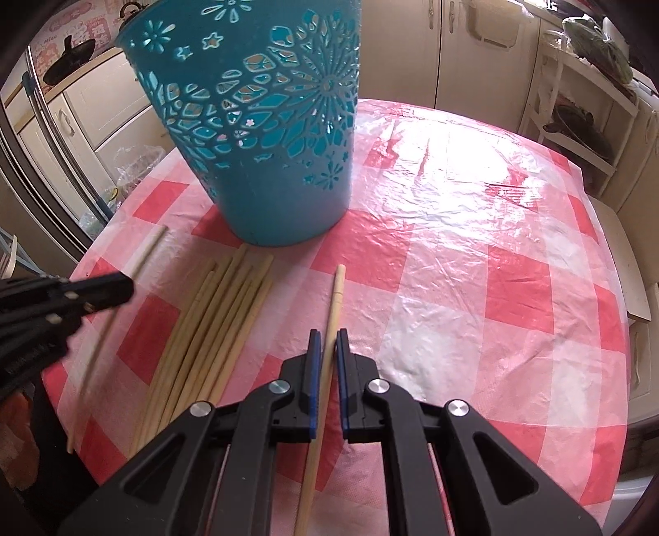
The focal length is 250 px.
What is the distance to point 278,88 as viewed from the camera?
7.5 cm

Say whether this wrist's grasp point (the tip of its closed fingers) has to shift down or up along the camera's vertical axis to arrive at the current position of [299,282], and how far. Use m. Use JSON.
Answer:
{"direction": "up", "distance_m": 0.033}

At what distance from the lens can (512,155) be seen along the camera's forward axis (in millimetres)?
203

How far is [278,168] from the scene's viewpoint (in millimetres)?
111

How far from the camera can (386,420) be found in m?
0.064

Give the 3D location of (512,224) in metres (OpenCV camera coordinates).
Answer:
(0.143, -0.040, 0.158)

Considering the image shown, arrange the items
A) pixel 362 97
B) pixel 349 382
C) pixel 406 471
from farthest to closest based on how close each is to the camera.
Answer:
pixel 362 97 → pixel 349 382 → pixel 406 471

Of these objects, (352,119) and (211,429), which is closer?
(211,429)

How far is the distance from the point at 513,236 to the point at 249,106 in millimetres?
188

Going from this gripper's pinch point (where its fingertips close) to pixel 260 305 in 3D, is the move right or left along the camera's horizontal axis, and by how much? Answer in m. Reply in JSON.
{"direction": "left", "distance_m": 0.042}

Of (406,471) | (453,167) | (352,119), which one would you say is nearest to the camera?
(406,471)

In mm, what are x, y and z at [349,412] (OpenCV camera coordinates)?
(6, 41, 69)

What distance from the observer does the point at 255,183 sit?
0.116 metres

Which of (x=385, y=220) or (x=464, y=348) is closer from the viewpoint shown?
(x=464, y=348)

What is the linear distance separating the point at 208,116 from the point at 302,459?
0.514 ft

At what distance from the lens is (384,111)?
0.264 metres

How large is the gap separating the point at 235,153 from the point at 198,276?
0.097 metres

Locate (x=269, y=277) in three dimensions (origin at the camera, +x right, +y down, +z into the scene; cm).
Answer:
(-3.7, 0.1, 15.5)

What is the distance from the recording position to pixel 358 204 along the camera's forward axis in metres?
0.181

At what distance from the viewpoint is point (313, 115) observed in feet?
0.309

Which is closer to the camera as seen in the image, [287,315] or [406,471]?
[406,471]

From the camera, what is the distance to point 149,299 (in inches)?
6.02

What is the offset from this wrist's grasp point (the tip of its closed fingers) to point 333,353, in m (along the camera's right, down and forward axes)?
(0.001, 0.003, -0.003)

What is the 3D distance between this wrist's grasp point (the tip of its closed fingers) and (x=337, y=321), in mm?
14

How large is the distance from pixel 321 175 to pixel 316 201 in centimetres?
1.8

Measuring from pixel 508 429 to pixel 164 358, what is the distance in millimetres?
203

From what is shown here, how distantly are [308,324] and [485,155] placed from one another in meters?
0.240
